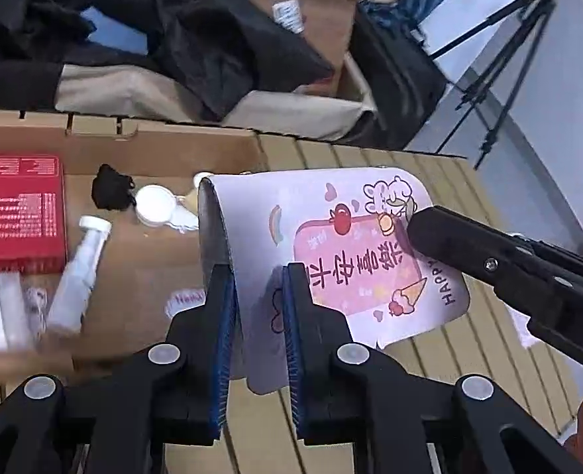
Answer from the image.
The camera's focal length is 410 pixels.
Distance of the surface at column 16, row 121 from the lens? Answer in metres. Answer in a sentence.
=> In camera coordinates, the surface at column 16, row 121 has a depth of 0.286 meters.
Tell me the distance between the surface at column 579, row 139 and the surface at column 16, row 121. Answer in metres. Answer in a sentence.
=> Measured in 3D, the distance from the surface at column 579, row 139 to the surface at column 16, row 121 is 2.518 meters.
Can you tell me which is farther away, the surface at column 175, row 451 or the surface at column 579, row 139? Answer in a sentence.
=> Of the surface at column 175, row 451 and the surface at column 579, row 139, the more distant from the viewpoint is the surface at column 579, row 139.
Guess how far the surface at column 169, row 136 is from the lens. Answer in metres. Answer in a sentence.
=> The surface at column 169, row 136 lies at roughly 0.360 meters from the camera.
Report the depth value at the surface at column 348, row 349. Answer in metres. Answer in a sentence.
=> From the look of it, the surface at column 348, row 349 is 0.082 meters from the camera.
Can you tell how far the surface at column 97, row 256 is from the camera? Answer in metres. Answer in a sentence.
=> The z-distance from the camera to the surface at column 97, row 256 is 0.313 meters.
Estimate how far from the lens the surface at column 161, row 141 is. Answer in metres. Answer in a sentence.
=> Measured from the camera, the surface at column 161, row 141 is 0.362 meters away.
